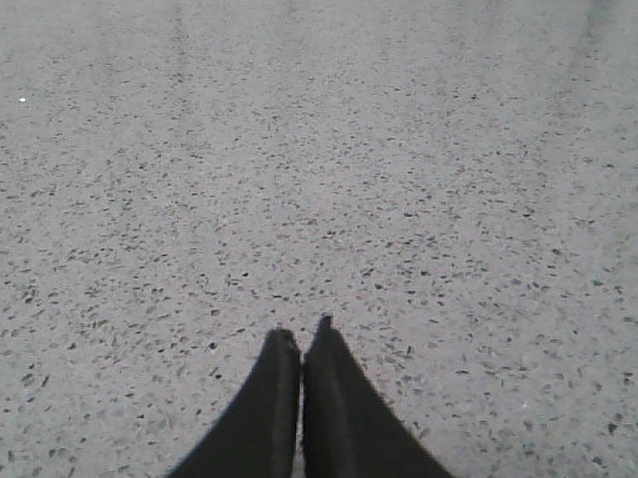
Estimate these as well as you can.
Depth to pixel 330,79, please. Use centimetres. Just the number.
34.4

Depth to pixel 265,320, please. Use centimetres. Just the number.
19.5

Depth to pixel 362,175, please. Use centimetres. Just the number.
26.3

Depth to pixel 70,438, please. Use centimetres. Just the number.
16.1

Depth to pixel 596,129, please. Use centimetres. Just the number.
29.6

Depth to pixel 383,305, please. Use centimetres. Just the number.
20.0

